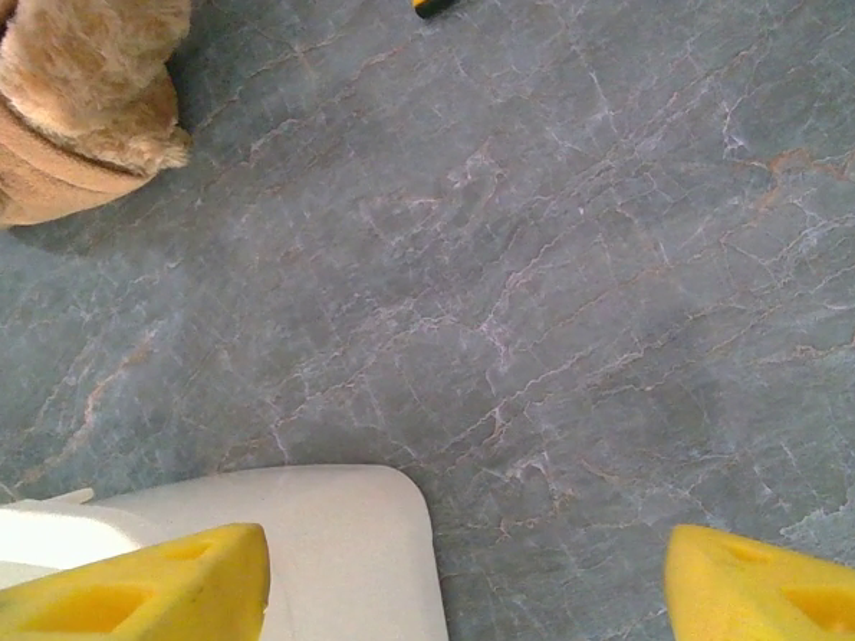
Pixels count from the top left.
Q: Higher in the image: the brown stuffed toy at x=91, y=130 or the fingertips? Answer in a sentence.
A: In the image, the brown stuffed toy at x=91, y=130 appears higher than the fingertips.
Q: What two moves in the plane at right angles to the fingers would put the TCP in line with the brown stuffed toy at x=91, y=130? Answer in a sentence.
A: You'd go 19.9 centimetres left and 4.4 centimetres up.
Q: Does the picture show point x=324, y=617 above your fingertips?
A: No.
